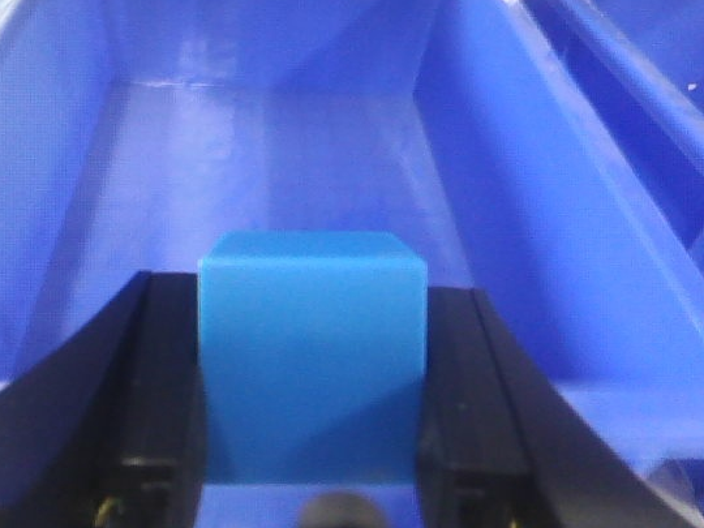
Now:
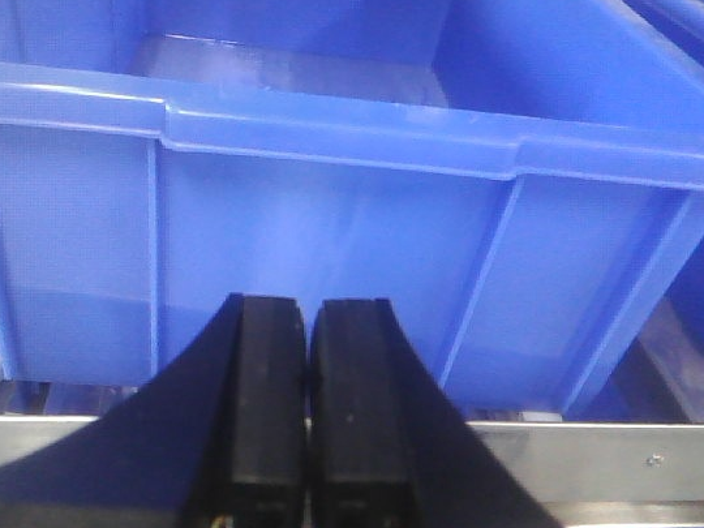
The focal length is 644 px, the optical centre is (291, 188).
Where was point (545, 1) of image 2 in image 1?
[521, 90]
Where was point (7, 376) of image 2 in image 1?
out of view
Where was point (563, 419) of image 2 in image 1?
out of view
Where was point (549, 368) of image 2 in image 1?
out of view
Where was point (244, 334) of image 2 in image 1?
on the gripper
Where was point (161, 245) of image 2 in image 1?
hidden
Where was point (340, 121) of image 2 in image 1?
hidden
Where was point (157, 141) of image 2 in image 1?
hidden
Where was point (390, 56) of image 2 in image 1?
[369, 88]
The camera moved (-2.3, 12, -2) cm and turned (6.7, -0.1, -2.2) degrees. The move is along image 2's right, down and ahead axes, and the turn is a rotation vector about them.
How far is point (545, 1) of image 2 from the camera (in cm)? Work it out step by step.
In image 1: (521, 90)
Lens distortion: small
Corrected for the turn = (521, 90) rotated by (-6.7, 0.1, 2.2) degrees = (522, 175)
Disparity in y = 175 - 1 = 174 px
Pixels from centre = 175 - 188 = -13 px
Depth = (focal length * move down - pixels from centre * move ahead) / disparity = (644 * 12 - (-13) * (-2)) / 174 = (7728 - 26) / 174 = 7702 / 174 = 44.3 cm
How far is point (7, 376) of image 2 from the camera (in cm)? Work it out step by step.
In image 1: out of view, so can't triangulate
Depth by eye ~ 30.9 cm
